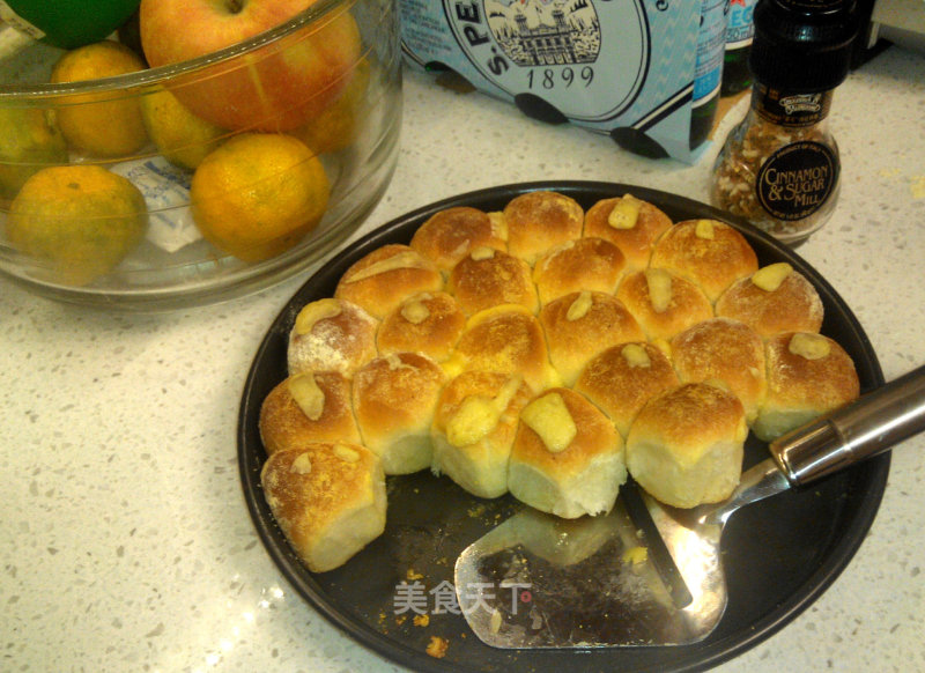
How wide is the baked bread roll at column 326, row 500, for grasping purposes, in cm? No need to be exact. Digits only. 5
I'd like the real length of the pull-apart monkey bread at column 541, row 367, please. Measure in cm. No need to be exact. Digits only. 25
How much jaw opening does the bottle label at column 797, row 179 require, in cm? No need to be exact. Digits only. 4
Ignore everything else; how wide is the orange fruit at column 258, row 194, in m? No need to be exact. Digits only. 0.07
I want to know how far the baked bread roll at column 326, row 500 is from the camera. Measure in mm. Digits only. 506
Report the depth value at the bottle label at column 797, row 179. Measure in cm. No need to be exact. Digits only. 59
